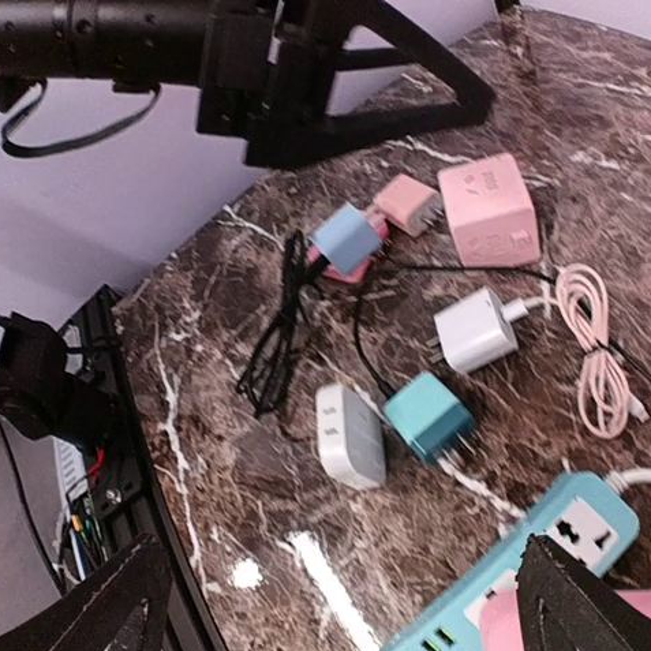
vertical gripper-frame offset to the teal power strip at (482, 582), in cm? 11.3 centimeters down
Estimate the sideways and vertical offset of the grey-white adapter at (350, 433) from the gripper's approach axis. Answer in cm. 0.3 centimeters right; 7.7 centimeters down
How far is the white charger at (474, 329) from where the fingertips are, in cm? 21.7 centimeters
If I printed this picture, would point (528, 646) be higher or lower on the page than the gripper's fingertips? Lower
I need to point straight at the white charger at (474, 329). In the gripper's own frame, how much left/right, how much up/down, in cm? 8.1 centimeters right; 3.7 centimeters down
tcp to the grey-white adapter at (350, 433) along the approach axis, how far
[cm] 14.5 centimeters
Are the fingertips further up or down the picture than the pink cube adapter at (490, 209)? Down
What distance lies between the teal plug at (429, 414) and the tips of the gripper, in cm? 19.1 centimeters
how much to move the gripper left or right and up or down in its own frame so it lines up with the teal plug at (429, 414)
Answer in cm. 5.1 centimeters right; 7.9 centimeters down
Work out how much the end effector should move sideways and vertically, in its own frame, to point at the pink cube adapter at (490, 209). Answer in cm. 9.6 centimeters right; 3.2 centimeters up
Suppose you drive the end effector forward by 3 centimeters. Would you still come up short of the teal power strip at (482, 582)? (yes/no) Yes
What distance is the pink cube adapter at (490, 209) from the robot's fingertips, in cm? 25.9 centimeters
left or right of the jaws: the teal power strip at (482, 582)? Right
